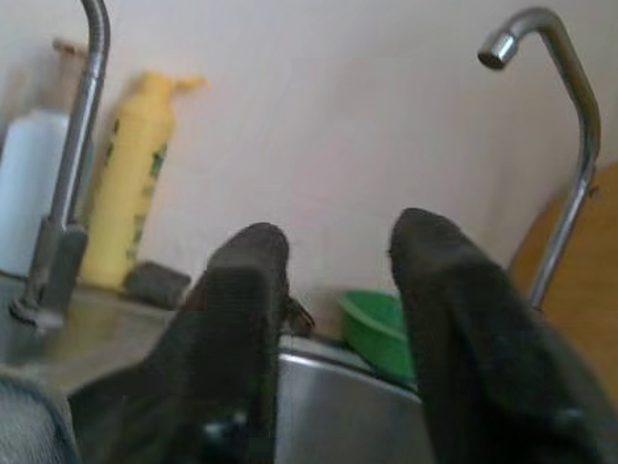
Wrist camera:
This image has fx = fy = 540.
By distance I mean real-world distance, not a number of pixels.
1. how far the spot at pixel (544, 21) from the spot at pixel (83, 249)
Roughly is fine.
I'd say 15 in.
2. Say the depth of the spot at pixel (83, 249). Roughly is fine.
About 14 in.
3. Tell me the distance from the camera to the spot at pixel (98, 372). Roughly is fine.
14 in, roughly.
